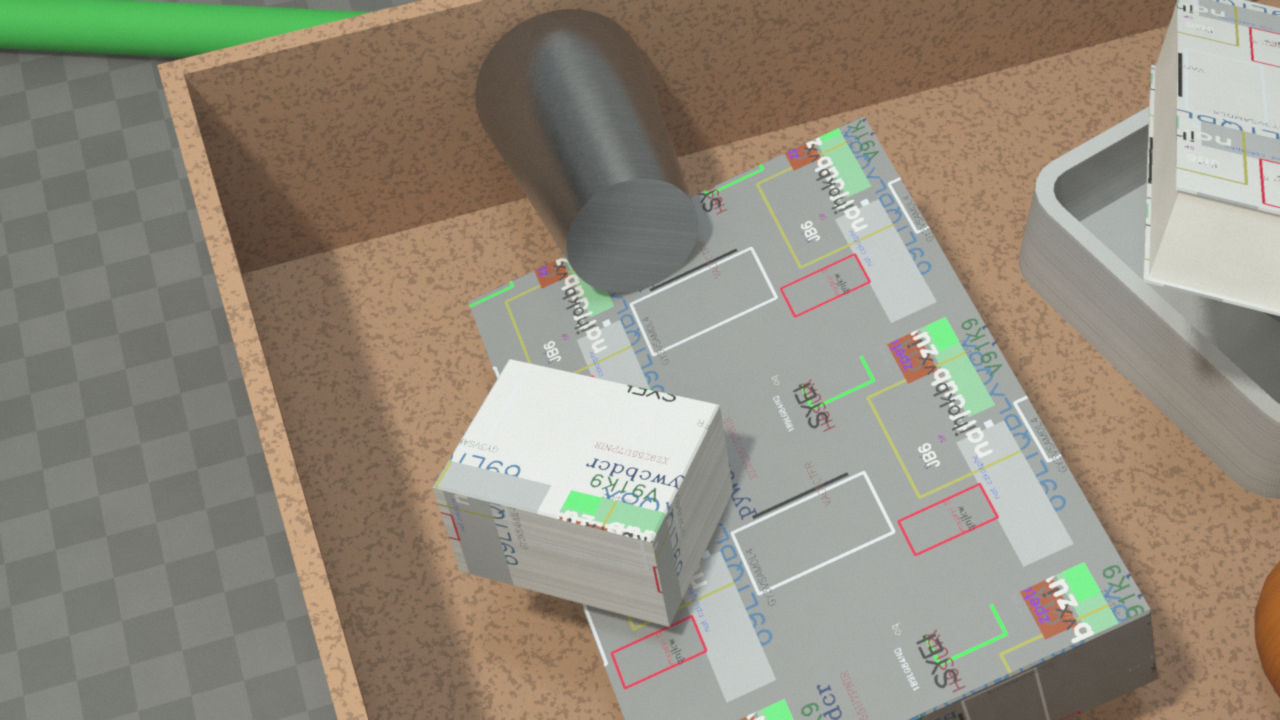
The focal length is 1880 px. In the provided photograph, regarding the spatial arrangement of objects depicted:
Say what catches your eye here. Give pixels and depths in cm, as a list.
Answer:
- cup [589,147]: 67.2 cm

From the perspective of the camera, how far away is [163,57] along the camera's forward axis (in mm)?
871

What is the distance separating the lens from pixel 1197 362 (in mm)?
705

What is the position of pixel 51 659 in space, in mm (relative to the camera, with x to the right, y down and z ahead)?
(-215, 109, 687)

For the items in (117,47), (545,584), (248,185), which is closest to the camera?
(545,584)

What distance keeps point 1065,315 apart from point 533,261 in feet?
0.72

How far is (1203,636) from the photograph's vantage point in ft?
2.24

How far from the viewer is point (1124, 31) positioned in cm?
86.3

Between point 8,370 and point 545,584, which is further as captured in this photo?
point 8,370

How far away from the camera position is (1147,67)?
0.85 m

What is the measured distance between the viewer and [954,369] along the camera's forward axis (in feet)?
2.09

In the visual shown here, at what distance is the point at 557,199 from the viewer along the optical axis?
2.204ft

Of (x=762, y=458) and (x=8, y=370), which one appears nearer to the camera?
(x=762, y=458)

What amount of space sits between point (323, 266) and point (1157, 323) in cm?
33.9

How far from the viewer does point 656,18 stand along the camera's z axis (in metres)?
0.76

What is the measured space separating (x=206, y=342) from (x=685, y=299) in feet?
0.71

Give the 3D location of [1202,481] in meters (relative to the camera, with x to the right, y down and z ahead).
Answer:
(0.216, 0.047, 0.722)

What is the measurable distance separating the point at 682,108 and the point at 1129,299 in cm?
20.5
